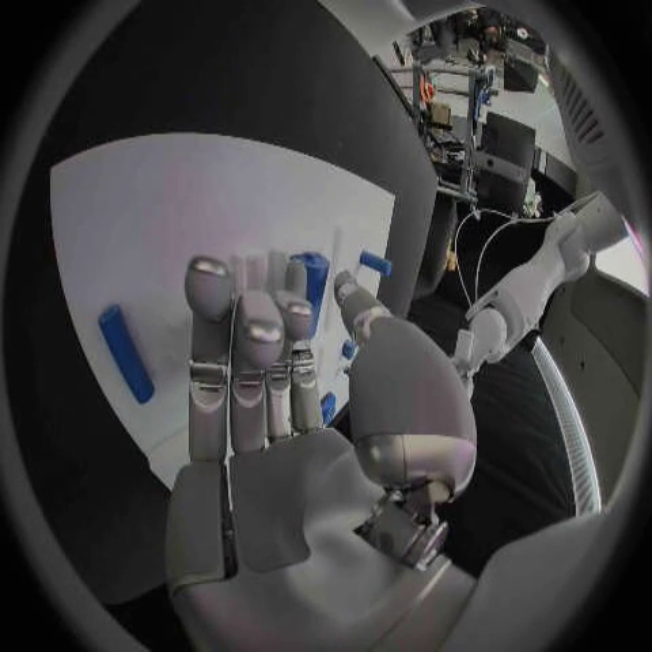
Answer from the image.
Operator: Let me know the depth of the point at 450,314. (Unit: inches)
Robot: Roughly 81.7 in.
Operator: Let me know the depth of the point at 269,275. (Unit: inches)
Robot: Roughly 5.7 in.
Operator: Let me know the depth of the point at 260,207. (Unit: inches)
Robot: Roughly 4.6 in.
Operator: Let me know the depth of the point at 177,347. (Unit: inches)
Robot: Roughly 4.1 in.
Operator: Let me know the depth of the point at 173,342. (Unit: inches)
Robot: Roughly 3.9 in.
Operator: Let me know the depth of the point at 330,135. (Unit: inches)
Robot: Roughly 5.5 in.
